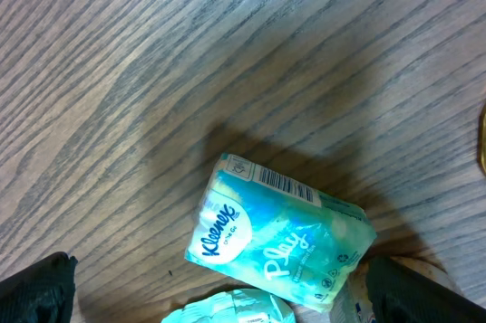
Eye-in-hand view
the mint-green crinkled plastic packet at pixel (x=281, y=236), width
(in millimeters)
53 millimeters.
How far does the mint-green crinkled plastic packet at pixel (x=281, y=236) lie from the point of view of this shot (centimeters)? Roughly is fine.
13 centimeters.
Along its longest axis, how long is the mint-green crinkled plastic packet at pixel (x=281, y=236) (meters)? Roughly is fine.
0.07 meters.
